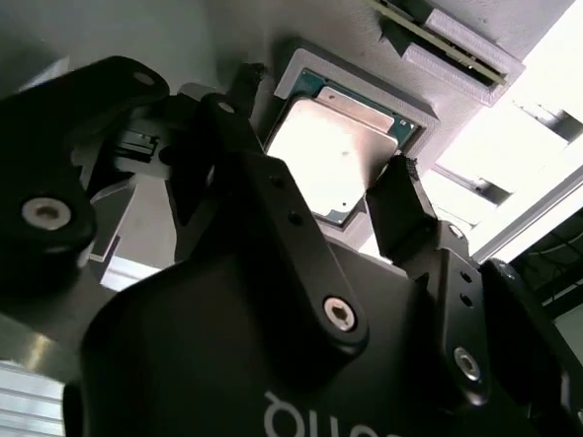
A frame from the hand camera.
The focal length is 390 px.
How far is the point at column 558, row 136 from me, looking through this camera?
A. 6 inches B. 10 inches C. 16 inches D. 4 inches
A.
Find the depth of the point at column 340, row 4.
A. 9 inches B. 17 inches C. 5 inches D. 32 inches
C.
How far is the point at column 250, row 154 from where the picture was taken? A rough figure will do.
4 inches.
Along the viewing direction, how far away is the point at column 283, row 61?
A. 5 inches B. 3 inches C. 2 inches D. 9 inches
A.
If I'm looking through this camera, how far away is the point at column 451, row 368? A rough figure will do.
3 inches.
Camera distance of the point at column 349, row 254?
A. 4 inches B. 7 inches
A.
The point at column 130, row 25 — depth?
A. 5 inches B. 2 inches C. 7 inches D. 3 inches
A.
